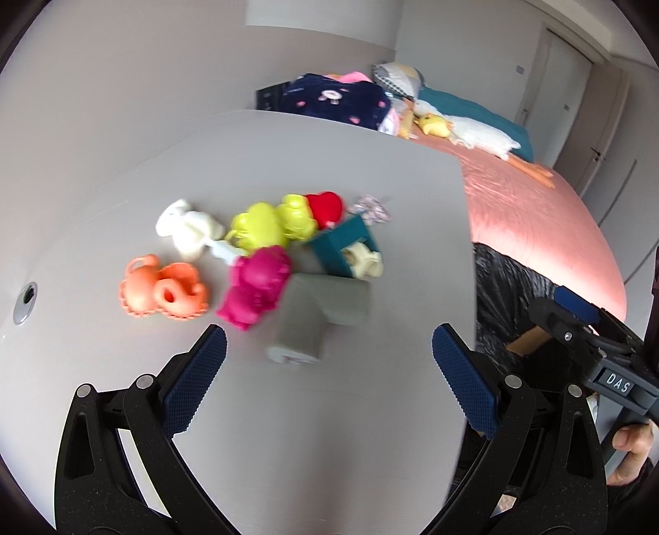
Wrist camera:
<question>Tell me how far into the scene the toys at pixel [264, 264] sits, measured from the camera.</question>
<answer>165 millimetres</answer>
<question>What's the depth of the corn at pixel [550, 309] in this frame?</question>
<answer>Not found</answer>
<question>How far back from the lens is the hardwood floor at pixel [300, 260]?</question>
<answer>No hardwood floor in this image</answer>
